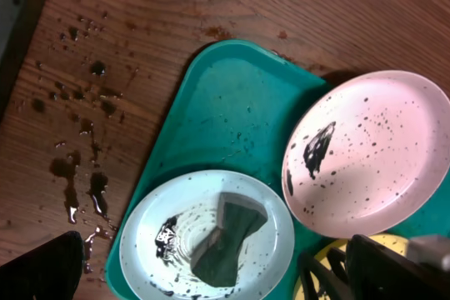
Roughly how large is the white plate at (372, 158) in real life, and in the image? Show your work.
Actual span ~ 18.7 cm
Edge pixels: (300, 222), (436, 86)
Span in the image = sqrt((436 - 300)**2 + (222 - 86)**2) = 192 px
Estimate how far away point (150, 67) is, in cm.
24.9
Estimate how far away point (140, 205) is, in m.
0.267
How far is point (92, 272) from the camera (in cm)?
29.9
